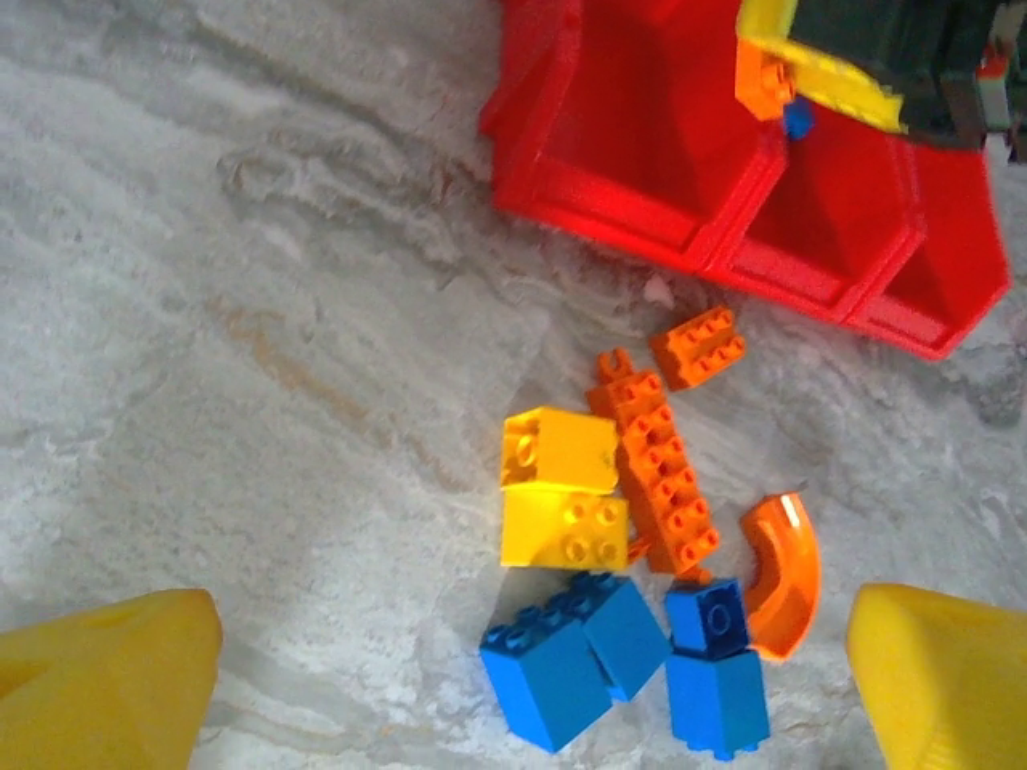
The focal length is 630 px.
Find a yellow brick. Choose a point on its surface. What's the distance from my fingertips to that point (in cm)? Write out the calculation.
Where the fingertips would meet: pixel (529, 622), depth ≈ 9.3 cm
Yellow brick: pixel (565, 530), depth ≈ 26.7 cm
Ahead = object depth - fingertip depth = 26.7 - 9.3 = 17.4 cm
Right of the fingertips ≈ 1.8 cm
Down from the fingertips ≈ 2.6 cm
Straight-line distance = √(ahead² + right² + down²) = √(17.4² + 1.8² + 2.6²) = 17.7 cm
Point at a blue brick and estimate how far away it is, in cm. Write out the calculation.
Pixel: (539, 661)
Edges: (498, 698), (593, 658)
Size in the image = √((593 - 498)² + (698 - 658)²) = 103 px
True size ≈ 4.1 cm
Depth = focal length × true size / size in the image = 630 × 4.1 / 103 = 25.1 cm
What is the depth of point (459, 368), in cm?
27.9
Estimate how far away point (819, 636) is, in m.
0.362
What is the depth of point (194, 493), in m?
0.215
